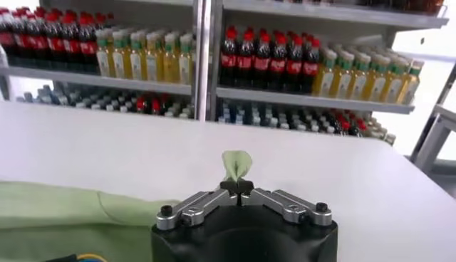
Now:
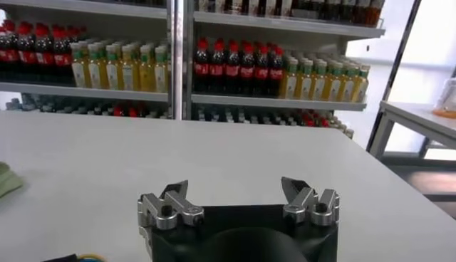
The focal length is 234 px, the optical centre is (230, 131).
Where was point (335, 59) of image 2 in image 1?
[381, 53]
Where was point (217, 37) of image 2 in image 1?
[247, 26]
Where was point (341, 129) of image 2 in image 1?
[381, 133]
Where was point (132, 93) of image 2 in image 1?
[156, 84]
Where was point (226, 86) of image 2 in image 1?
[254, 80]
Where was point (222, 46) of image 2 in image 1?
[252, 36]
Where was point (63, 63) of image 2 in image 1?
[89, 51]
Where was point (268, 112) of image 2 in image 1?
[299, 110]
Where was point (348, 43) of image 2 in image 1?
[397, 34]
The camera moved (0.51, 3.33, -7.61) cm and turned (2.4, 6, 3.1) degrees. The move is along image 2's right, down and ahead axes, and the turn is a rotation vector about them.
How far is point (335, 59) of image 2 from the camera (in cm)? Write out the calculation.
Match in image 1: (381, 53)
Lens distortion: small
With the camera's turn undone = (381, 53) rotated by (-2.4, -6, -3.1) degrees = (343, 61)
Disparity in x = 343 - 335 = 8 px, too small to triangulate
Depth by eye ≈ 122.0 cm
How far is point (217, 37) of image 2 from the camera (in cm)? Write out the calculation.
Match in image 1: (247, 26)
Lens distortion: small
With the camera's turn undone = (247, 26) rotated by (-2.4, -6, -3.1) degrees = (217, 38)
Disparity in y = 38 - 37 = 1 px, too small to triangulate
Depth by eye ≈ 131.7 cm
